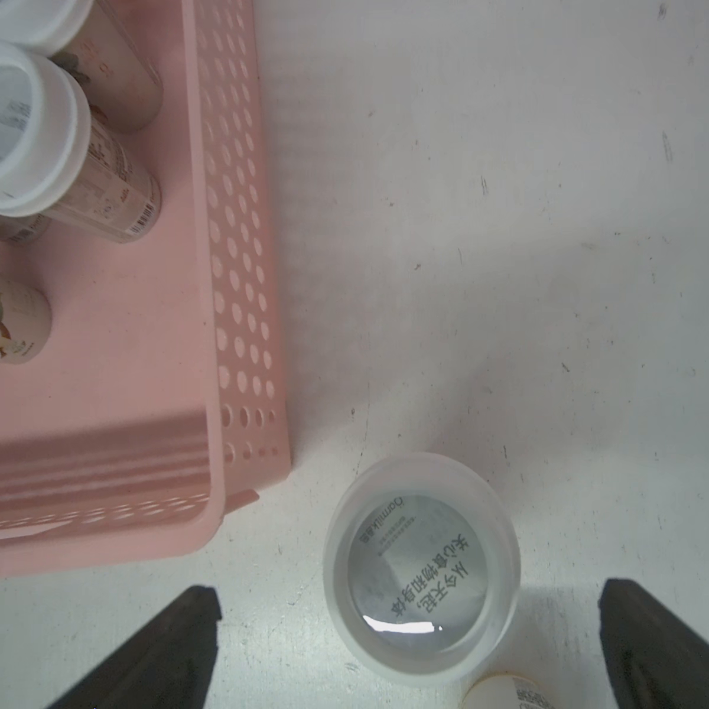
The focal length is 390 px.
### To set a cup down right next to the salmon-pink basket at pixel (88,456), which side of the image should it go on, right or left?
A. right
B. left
B

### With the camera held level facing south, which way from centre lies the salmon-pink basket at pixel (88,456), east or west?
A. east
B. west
A

